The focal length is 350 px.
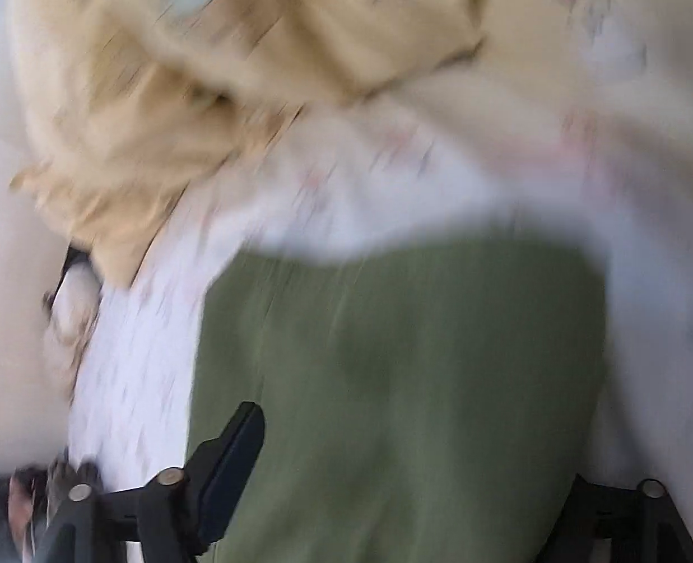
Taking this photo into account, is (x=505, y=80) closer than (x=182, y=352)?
Yes

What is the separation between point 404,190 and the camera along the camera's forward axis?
175mm

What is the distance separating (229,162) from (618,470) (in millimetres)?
418

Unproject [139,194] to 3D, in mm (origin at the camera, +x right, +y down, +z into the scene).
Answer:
(-297, -131, 424)

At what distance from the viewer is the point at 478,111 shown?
0.162m

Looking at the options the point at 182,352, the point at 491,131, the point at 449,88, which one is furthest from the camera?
the point at 182,352

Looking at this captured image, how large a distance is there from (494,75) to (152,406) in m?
0.435

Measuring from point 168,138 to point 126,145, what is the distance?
5.4 centimetres

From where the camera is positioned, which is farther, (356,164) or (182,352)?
(182,352)

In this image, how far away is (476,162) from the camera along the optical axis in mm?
152

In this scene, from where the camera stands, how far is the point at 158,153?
0.327m

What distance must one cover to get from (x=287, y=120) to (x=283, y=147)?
0.032 metres

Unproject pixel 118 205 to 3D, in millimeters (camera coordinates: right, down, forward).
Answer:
(-336, -120, 422)

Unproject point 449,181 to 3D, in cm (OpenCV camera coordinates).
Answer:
(4.9, -4.9, 15.8)

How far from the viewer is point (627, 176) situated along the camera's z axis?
101mm

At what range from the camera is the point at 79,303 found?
0.829 m

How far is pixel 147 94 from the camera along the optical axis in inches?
9.67

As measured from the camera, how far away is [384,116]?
21.0 cm

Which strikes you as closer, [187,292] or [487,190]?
[487,190]

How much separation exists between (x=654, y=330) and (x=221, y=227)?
0.338 meters

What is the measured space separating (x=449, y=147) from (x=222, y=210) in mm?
245

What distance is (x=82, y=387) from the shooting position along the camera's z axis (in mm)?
800

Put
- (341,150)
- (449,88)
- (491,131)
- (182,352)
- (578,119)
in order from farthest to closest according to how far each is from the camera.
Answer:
(182,352)
(341,150)
(449,88)
(491,131)
(578,119)
